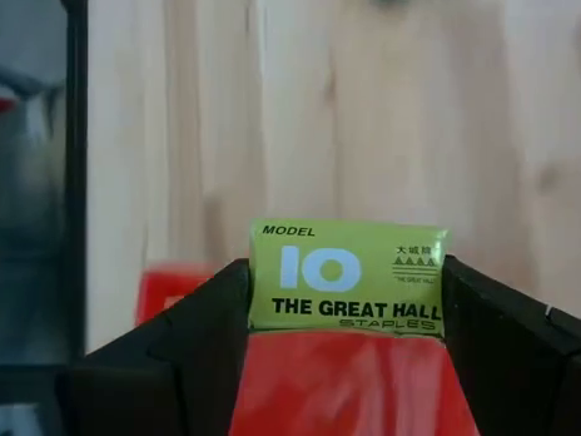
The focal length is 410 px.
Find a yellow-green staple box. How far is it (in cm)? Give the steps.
Position in the image: (346, 275)
Endpoints: (346, 327), (349, 222)
Size in pixels = √((349 − 346)² + (327 − 222)²) = 105 px
Physical size ≈ 2.6 cm
Distance = focal length × physical size / size in pixels = 410 × 2.6 / 105 = 10.2 cm
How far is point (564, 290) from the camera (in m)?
0.180
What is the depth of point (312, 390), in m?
0.217
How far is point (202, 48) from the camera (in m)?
0.258
